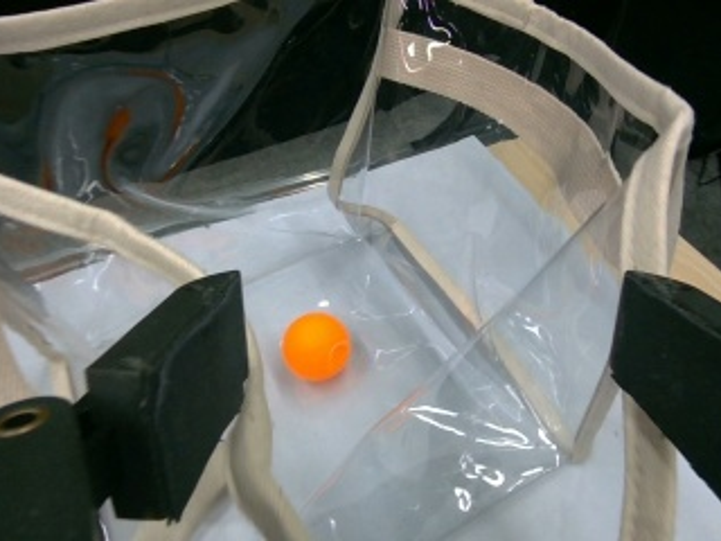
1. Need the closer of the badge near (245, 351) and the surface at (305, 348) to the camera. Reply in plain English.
I can't spot any badge.
2. Is the bag near (652, 170) less than 0.2 m out from the lens?
yes
3. Looking at this photo, would you say the surface at (165, 158) is nearer to the camera than the surface at (472, 253)?
yes
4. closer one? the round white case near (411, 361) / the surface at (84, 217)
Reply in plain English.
I can't find the round white case in this picture.
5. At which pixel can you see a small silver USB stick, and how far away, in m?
I don't see a small silver USB stick.
